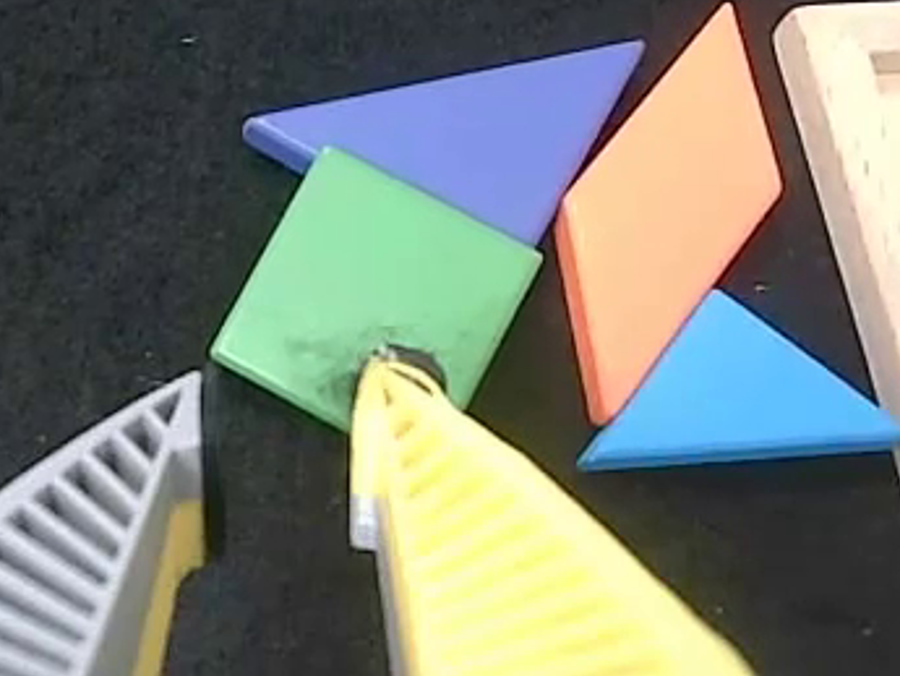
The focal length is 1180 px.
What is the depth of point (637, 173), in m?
0.175
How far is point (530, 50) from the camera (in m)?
0.193
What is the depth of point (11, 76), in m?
0.185
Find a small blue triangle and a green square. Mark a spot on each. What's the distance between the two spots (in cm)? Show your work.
Small blue triangle: pixel (731, 392), depth ≈ 16.5 cm
Green square: pixel (371, 262), depth ≈ 16.2 cm
Gap across the image ≈ 5.3 cm
Depth gap = 16.5 − 16.2 = 0.3 cm
Distance = √(gap across the image² + depth gap²) = √(5.3² + 0.3²) = 5.3 cm
